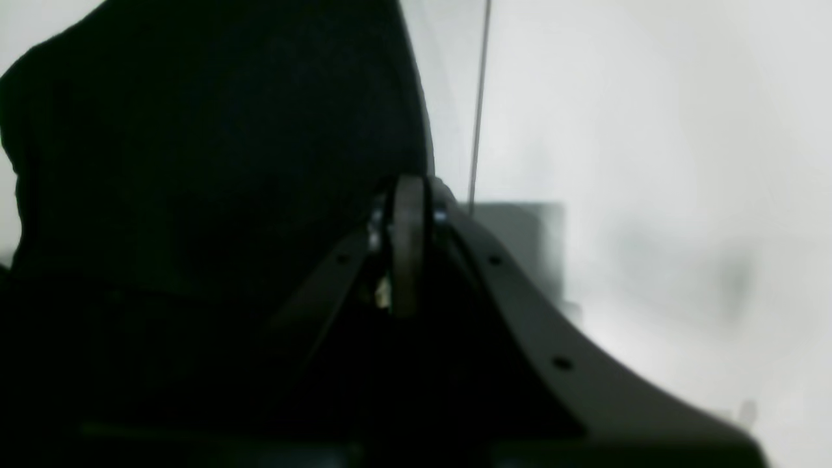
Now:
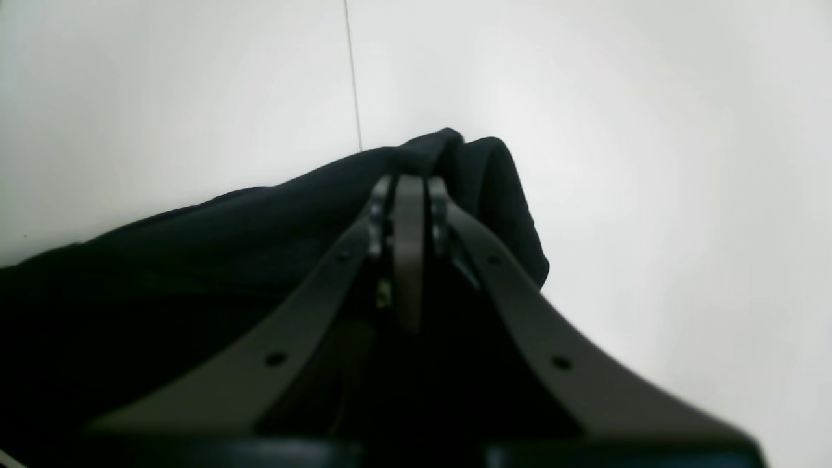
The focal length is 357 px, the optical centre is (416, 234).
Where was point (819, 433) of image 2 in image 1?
out of view
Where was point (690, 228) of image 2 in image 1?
out of view
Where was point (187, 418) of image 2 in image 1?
on the gripper
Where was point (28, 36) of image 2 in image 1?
out of view
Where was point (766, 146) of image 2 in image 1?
out of view
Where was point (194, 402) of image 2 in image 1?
on the gripper
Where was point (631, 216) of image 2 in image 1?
out of view
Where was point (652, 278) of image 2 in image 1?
out of view
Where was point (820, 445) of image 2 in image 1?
out of view
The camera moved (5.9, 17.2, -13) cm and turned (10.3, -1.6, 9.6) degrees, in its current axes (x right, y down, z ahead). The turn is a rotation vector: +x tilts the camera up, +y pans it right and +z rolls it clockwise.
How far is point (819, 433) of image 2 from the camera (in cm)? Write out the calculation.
In image 1: out of view, so can't triangulate
Estimated depth ≈ 23.3 cm
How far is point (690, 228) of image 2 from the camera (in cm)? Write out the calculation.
In image 1: out of view, so can't triangulate
Estimated depth ≈ 24.5 cm
